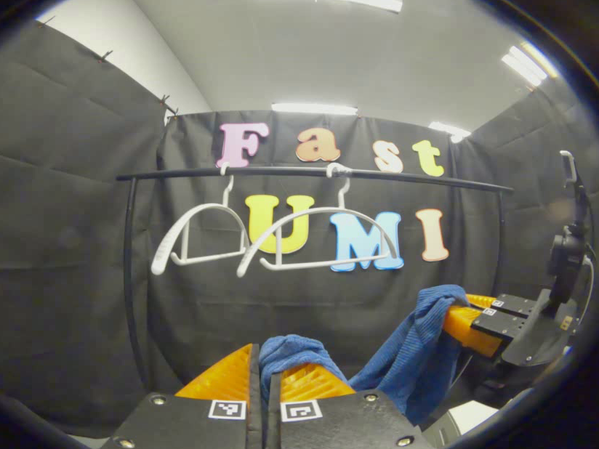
The camera is separated from the surface at (211,65) by 197.6 cm.
The camera is separated from the surface at (121,133) by 80.9 cm.
The camera is separated from the surface at (374,235) by 100.7 cm.
The camera is separated from the surface at (425,120) by 251.2 cm.
The camera is separated from the surface at (188,287) by 93.0 cm.
The camera is separated from the surface at (328,308) by 89.2 cm.
